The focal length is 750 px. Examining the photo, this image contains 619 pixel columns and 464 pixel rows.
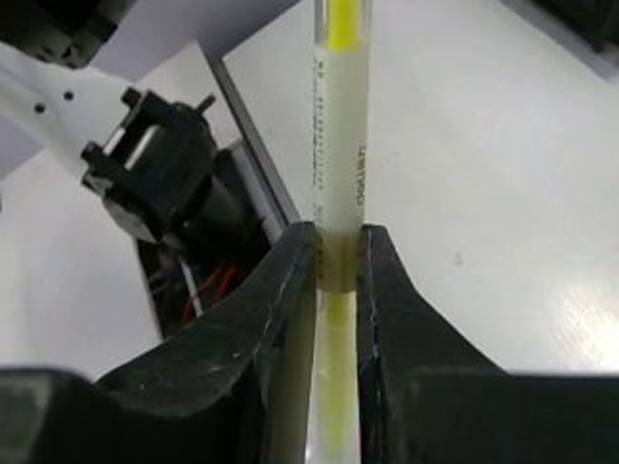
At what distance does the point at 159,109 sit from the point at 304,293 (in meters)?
0.42

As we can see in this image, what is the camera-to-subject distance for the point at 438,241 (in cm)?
51.5

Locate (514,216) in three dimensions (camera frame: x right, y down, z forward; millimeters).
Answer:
(137, -10, 493)

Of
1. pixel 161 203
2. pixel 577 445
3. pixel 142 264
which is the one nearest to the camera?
pixel 577 445

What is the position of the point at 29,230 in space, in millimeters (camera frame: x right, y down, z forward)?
(-279, -4, 775)

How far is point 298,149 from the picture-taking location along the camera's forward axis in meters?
0.64

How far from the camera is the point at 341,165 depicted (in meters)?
0.13

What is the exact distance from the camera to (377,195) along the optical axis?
56.7 centimetres

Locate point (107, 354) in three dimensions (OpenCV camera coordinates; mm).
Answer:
(-158, 95, 620)

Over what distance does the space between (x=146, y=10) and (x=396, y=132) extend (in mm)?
337

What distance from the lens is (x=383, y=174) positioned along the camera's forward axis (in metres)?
0.57

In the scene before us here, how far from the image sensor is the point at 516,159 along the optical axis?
51.6cm

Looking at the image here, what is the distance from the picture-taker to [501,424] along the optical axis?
33mm

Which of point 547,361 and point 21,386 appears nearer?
point 21,386

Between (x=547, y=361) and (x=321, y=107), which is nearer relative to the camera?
(x=321, y=107)

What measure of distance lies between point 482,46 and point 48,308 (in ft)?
1.44

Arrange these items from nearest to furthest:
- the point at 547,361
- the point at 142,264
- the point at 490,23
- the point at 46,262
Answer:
the point at 547,361 → the point at 490,23 → the point at 142,264 → the point at 46,262

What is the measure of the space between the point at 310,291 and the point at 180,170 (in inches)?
16.62

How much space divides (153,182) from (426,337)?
434 mm

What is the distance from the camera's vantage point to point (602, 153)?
0.48m

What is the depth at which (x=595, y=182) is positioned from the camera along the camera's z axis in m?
0.47

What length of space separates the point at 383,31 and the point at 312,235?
0.57 m

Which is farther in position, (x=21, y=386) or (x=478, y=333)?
(x=478, y=333)
